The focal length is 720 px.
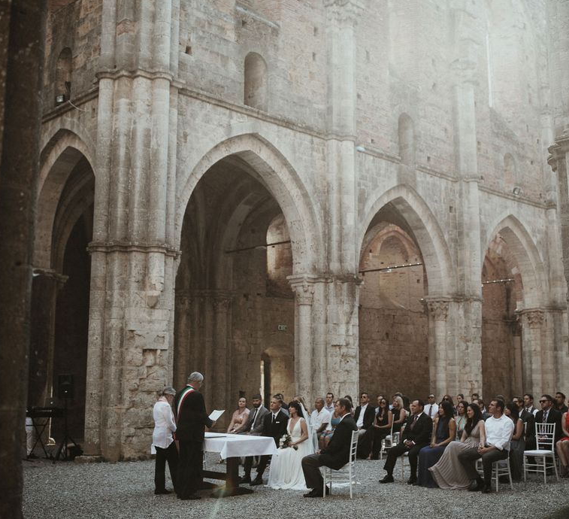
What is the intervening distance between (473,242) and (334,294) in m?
6.09

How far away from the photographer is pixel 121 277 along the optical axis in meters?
13.1

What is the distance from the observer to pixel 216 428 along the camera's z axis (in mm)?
20385

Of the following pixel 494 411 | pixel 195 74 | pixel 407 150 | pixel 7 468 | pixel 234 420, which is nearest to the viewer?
pixel 7 468

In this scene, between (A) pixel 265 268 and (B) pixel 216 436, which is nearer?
(B) pixel 216 436

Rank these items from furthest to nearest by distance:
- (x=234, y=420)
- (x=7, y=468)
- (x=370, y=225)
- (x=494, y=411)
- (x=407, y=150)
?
(x=370, y=225) → (x=407, y=150) → (x=234, y=420) → (x=494, y=411) → (x=7, y=468)

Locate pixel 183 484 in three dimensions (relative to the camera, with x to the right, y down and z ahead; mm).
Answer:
(-1178, 2605, 8364)

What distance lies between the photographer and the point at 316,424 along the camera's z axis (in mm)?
12279

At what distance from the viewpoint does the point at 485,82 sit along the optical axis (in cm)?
2284

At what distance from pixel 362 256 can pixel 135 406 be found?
1369 cm

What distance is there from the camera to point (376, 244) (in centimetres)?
2572

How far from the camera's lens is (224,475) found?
29.3 feet

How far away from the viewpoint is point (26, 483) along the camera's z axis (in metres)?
9.93

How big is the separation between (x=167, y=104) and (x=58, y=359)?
988 centimetres

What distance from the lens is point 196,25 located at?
15.2 metres

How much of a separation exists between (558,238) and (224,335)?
38.6 ft

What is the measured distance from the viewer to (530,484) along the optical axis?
9.42 metres

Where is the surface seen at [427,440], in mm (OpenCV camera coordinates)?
(1909, 2417, 9631)

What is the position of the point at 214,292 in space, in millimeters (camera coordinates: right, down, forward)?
(-2011, 941, 20732)

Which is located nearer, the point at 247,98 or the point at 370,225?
the point at 247,98

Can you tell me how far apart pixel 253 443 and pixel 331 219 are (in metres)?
9.15

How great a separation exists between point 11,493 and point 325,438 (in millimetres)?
8562

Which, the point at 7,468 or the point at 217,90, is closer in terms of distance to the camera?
the point at 7,468
